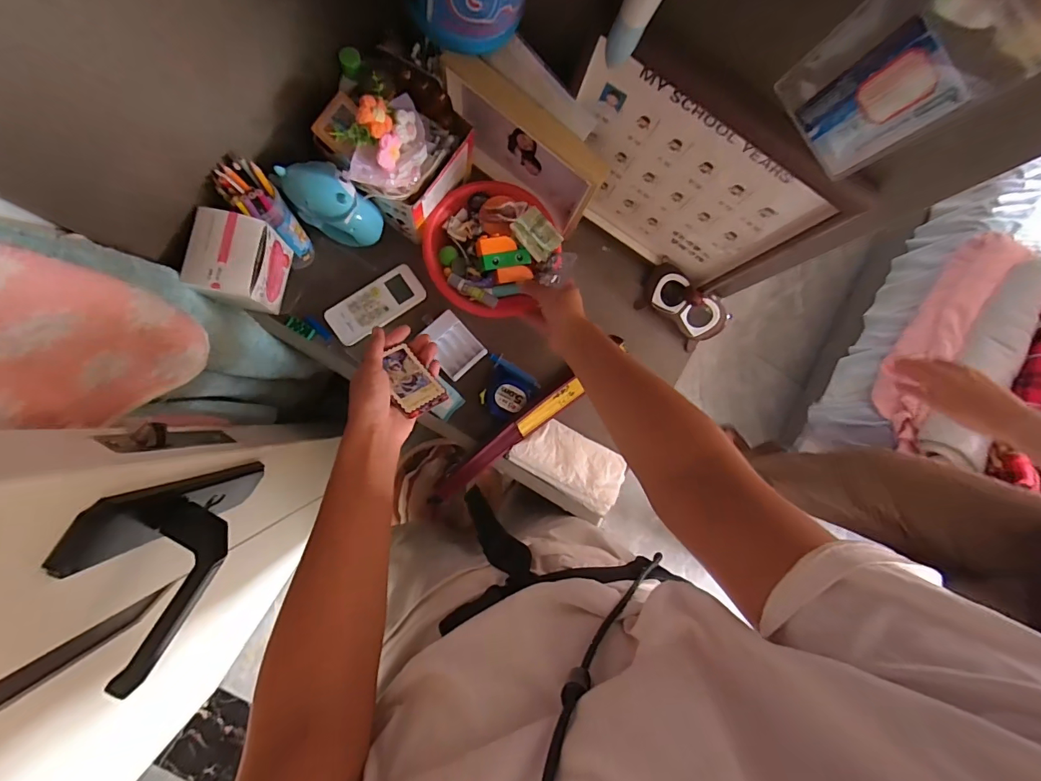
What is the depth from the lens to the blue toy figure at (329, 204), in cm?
54.0
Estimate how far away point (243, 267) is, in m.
0.44
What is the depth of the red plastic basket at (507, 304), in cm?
58.9
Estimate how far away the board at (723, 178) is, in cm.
51.7
